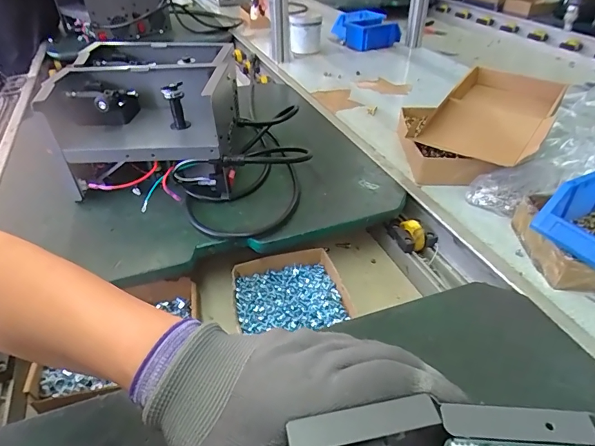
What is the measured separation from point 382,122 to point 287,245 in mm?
428

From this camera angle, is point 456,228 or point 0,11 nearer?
point 456,228

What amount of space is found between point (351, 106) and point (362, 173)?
1.016 feet

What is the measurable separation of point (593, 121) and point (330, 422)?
69.1 centimetres

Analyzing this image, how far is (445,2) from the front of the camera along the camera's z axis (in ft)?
5.897

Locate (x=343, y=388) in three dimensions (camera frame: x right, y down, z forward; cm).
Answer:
(2.3, 8.1, 20.0)

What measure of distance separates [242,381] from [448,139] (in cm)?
72.0

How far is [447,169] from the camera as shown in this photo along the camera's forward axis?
68.5 cm

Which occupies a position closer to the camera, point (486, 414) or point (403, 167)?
point (486, 414)

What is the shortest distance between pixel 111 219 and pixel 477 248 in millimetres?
506

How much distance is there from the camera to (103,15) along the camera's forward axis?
125.3 cm

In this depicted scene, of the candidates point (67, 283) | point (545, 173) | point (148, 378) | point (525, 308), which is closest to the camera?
point (148, 378)

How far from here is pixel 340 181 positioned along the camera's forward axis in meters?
0.671

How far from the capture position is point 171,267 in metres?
0.519

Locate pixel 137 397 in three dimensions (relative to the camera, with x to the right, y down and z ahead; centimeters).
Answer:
(-8.8, 9.6, 22.5)

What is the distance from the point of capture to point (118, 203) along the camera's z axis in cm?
60.7

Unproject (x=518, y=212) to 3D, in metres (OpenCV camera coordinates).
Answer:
(0.319, -0.015, 0.591)

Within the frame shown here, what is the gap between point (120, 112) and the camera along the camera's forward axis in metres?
0.602

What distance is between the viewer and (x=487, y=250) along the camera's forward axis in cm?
54.2

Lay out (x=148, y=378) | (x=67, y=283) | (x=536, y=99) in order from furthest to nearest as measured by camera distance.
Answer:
(x=536, y=99)
(x=67, y=283)
(x=148, y=378)

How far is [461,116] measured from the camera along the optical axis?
0.757 metres

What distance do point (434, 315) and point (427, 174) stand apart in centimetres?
31.0

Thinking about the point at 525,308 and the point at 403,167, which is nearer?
the point at 525,308
